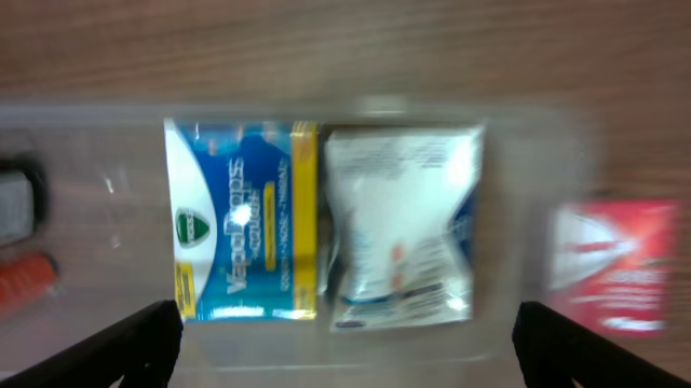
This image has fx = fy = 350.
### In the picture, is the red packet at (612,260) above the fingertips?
Yes.

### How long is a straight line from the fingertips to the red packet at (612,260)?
19.6 centimeters.

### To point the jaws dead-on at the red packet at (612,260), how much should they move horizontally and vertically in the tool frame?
16.1 centimeters right / 5.1 centimeters down.

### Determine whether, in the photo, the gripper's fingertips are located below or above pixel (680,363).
Above.

